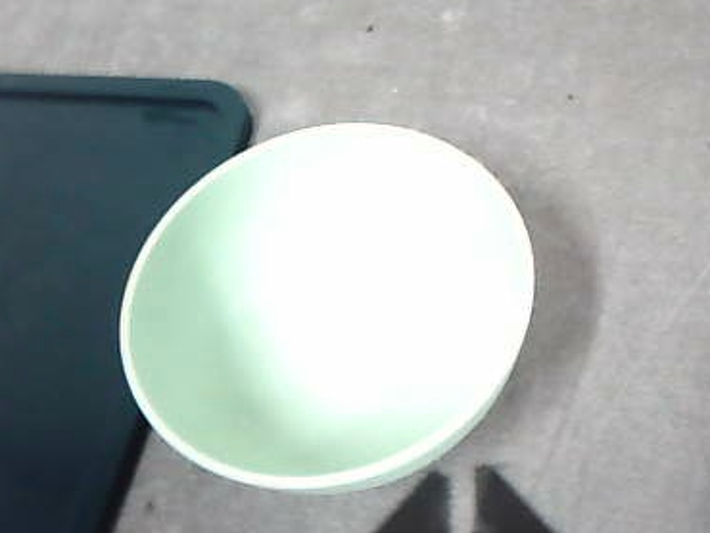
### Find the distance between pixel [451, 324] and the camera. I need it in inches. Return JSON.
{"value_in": 13.1}

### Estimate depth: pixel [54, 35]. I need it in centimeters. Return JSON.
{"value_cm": 46.5}

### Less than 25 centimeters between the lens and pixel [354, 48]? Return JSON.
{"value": false}

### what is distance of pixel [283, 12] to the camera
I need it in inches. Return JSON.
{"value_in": 17.4}

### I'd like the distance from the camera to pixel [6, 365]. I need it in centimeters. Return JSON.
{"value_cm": 35.9}

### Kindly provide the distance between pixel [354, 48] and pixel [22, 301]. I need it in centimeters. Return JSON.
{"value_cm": 18.5}

